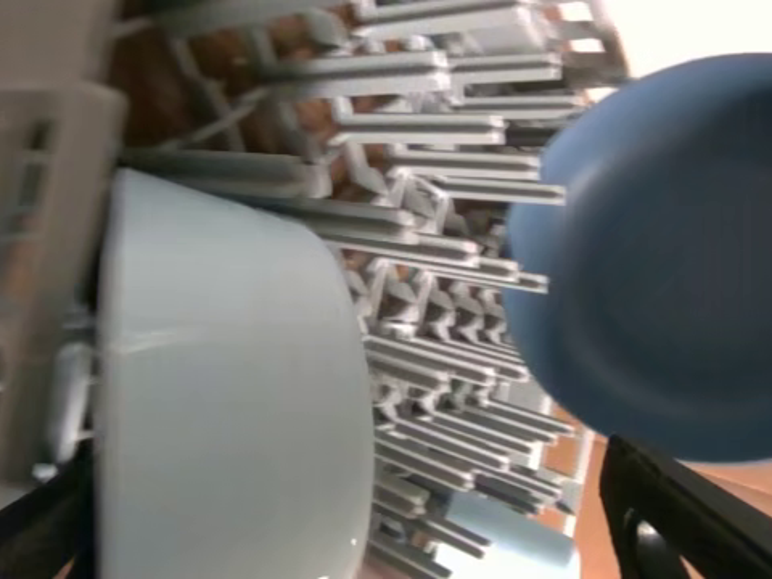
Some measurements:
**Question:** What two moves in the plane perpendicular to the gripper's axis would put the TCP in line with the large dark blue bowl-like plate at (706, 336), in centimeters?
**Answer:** The sideways and vertical offset from the gripper's axis to the large dark blue bowl-like plate at (706, 336) is 17.6 cm right and 6.9 cm down.

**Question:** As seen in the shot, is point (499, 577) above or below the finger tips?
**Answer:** In the shot, point (499, 577) is below the finger tips.

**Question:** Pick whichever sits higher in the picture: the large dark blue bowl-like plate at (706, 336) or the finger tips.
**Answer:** In the picture, the large dark blue bowl-like plate at (706, 336) appears higher than the finger tips.

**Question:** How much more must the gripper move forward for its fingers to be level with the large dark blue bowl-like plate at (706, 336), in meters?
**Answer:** The along-axis distance from the fingertips to the large dark blue bowl-like plate at (706, 336) works out to 0.172 m.

